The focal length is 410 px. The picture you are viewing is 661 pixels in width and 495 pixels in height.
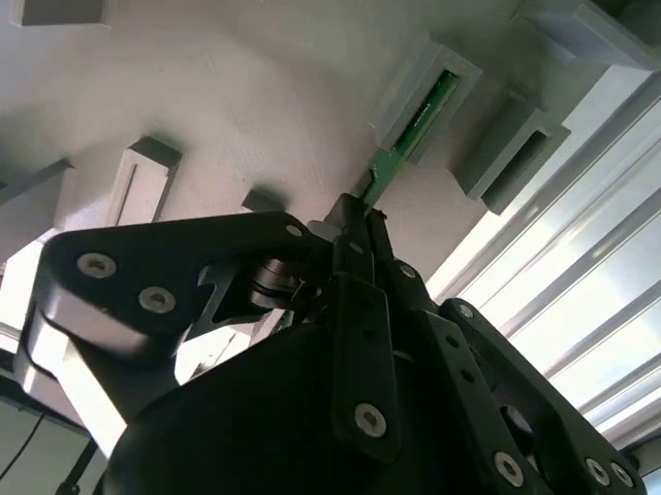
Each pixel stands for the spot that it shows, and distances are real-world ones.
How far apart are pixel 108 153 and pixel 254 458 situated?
0.15 meters

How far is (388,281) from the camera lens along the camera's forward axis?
12.4cm

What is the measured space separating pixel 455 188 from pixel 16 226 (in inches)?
6.77

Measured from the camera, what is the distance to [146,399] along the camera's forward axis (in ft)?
0.22

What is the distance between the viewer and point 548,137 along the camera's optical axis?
13.2 cm

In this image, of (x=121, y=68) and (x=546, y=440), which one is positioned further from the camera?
(x=121, y=68)

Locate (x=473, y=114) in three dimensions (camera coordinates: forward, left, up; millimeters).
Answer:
(149, -53, 47)

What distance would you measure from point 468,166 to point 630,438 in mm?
217

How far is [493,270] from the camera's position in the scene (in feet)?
0.63

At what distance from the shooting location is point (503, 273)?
0.19 metres

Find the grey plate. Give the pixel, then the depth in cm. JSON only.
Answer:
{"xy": [259, 93], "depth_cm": 14.9}

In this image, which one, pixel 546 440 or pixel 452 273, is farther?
pixel 452 273

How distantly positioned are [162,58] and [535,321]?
0.670ft

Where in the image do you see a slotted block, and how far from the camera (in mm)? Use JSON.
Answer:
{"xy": [401, 97], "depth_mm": 140}

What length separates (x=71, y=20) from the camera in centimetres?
12.4

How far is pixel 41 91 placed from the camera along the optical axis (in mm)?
153

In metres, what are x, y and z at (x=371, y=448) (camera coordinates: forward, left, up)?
(0.061, -0.006, -0.031)

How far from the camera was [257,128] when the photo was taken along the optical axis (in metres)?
0.16

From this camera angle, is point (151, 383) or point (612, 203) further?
point (612, 203)
